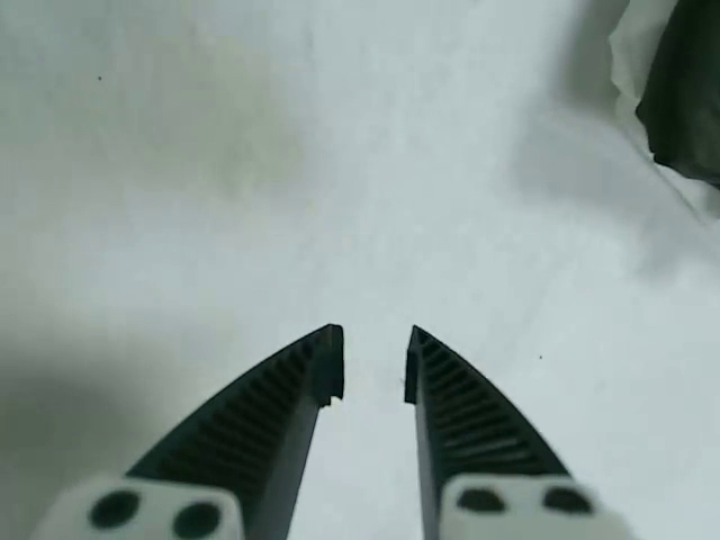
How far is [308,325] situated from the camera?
0.615 feet

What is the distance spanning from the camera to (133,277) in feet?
0.579

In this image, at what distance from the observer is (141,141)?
0.560 feet

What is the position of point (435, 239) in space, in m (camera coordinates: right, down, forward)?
(0.024, -0.012, 0.189)

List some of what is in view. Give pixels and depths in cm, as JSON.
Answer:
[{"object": "black shirt", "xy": [685, 91], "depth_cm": 15.3}]

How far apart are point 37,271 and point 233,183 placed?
72 millimetres

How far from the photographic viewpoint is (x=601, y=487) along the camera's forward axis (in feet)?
0.702

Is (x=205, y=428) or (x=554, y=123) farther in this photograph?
(x=554, y=123)

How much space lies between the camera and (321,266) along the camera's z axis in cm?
18.5

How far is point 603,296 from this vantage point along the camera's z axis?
202mm

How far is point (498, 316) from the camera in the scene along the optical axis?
0.646ft

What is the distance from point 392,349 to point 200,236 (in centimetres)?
8.1

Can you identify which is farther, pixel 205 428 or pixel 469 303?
pixel 469 303

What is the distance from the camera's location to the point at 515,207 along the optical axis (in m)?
0.192

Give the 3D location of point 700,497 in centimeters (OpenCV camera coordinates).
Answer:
(14.4, 10.0, 22.2)

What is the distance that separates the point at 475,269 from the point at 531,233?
2.6cm

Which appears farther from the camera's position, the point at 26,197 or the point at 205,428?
the point at 26,197

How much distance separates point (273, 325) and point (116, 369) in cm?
5.7
